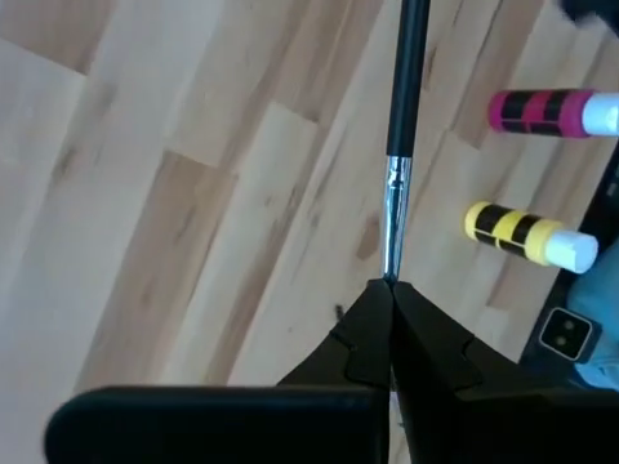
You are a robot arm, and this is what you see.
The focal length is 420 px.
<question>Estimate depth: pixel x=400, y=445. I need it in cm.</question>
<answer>about 38.3 centimetres</answer>
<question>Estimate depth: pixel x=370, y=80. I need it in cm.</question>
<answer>about 27.3 centimetres</answer>
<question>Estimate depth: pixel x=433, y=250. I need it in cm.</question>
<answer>about 33.7 centimetres</answer>
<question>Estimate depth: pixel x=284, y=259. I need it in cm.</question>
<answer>about 28.2 centimetres</answer>
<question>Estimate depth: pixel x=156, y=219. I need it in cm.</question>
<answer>about 24.2 centimetres</answer>
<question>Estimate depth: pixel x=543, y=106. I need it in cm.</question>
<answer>about 27.8 centimetres</answer>
